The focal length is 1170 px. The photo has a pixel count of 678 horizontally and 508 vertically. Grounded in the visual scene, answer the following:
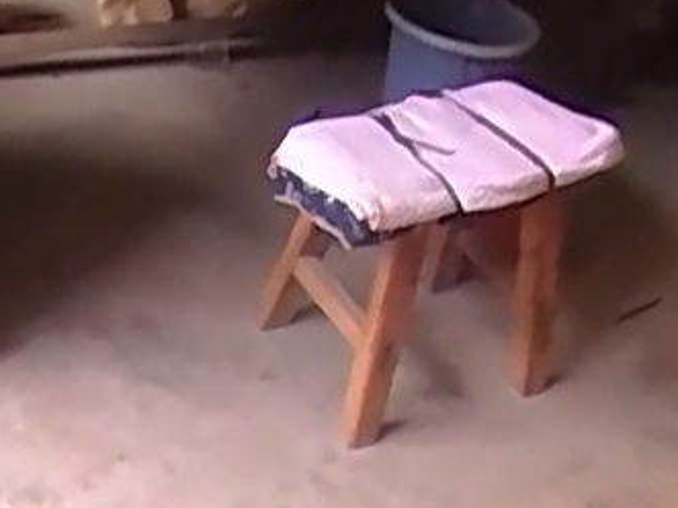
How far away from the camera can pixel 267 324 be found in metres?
1.651

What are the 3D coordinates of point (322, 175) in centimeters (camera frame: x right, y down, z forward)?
(-1.9, -8.9, 132.0)

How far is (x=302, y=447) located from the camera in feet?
4.824

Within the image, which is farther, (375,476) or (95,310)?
(95,310)

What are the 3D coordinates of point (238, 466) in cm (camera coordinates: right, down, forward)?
(-12.4, 26.3, 144.8)

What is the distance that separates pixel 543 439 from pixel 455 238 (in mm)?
302

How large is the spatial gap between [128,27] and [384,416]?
1122 mm

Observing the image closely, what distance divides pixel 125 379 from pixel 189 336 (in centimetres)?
11.3

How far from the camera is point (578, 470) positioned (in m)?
1.532

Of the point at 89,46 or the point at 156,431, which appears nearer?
the point at 156,431

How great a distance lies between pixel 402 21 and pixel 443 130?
0.577 metres

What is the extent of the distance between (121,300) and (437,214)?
0.542 meters

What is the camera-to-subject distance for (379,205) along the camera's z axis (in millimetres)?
1285

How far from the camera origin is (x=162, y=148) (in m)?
2.106

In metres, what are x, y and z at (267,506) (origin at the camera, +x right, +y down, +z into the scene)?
(-0.085, 0.300, 1.385)

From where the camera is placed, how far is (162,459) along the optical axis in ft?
4.694

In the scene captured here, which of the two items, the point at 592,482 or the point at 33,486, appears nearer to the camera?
the point at 33,486

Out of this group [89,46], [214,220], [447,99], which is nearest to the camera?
[447,99]

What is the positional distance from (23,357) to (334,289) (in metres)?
0.425

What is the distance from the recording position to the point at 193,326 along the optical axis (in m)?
1.585

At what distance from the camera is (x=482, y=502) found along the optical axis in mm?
1396

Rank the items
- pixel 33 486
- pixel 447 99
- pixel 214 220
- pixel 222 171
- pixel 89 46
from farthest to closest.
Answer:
pixel 89 46 > pixel 222 171 > pixel 214 220 > pixel 447 99 > pixel 33 486

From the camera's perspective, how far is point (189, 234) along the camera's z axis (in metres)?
1.769
